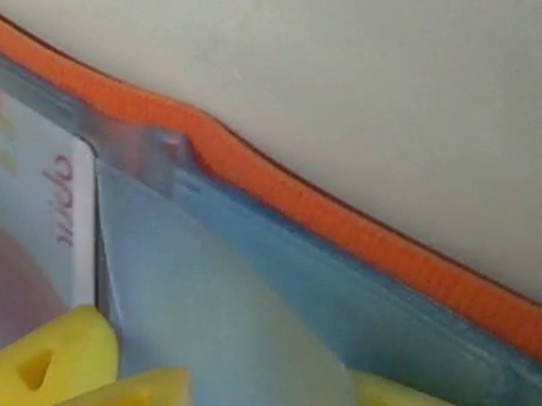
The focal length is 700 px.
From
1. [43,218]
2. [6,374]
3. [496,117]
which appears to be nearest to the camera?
[496,117]

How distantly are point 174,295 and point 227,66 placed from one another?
0.039 metres

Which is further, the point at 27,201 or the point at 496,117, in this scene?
the point at 27,201

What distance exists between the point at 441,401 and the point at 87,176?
67 mm

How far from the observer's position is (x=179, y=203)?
0.109 meters

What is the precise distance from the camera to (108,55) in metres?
0.117

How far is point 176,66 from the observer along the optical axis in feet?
0.354

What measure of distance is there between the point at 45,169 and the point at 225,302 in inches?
1.69

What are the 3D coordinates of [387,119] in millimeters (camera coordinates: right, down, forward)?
(14, -10, 87)

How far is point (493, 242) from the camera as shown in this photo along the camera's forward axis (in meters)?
0.084

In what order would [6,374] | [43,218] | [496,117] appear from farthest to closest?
1. [43,218]
2. [6,374]
3. [496,117]

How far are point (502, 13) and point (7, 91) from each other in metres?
0.089

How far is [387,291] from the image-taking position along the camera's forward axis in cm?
9.0

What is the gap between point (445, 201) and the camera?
86 mm

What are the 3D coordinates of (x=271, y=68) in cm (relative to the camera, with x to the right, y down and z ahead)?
(0.0, -1.9, 9.6)

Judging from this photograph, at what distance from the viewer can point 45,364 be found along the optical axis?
0.106 m

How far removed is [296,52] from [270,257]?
30mm

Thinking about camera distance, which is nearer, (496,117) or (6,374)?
(496,117)

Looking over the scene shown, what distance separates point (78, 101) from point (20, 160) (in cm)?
1.9

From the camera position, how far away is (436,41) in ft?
0.258

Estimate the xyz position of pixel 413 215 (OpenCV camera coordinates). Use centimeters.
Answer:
(1.8, 0.1, 9.0)

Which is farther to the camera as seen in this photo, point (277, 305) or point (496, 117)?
point (277, 305)

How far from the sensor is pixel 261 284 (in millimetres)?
104
